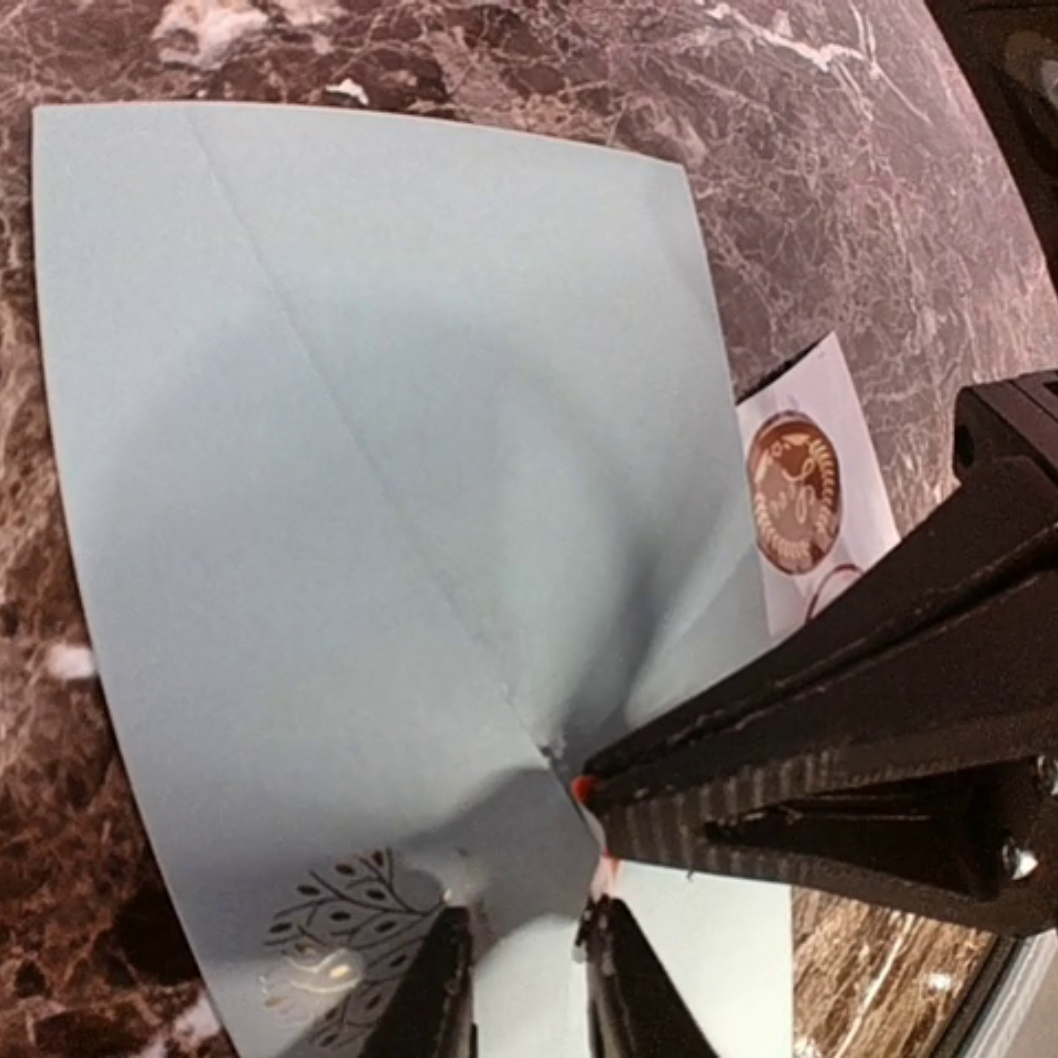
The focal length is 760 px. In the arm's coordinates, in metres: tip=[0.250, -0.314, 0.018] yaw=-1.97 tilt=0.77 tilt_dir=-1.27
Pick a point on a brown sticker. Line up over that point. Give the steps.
Brown sticker: pixel (794, 472)
Going straight down, the gripper lands at: (499, 913)
Error right in the image ~ 0.075 m
Error up in the image ~ 0.067 m
Image right, in the arm's axes = (cos(yaw), sin(yaw)) = (cos(-1.97), sin(-1.97)) = (-0.389, -0.921)
Image up, in the arm's axes = (-sin(yaw), cos(yaw)) = (0.921, -0.389)
Move = error right * image right + error up * image up = 0.075 * (-0.389, -0.921) + 0.067 * (0.921, -0.389) = (0.033, -0.095) m
New position = tip + move = (0.250, -0.314) + (0.033, -0.095) = (0.283, -0.409) m
Length of the move = sqrt(0.033**2 + (-0.095)**2) = 0.101 m
Lined up to begin with (within 0.02 m)? 0.101 >= 0.02, so no
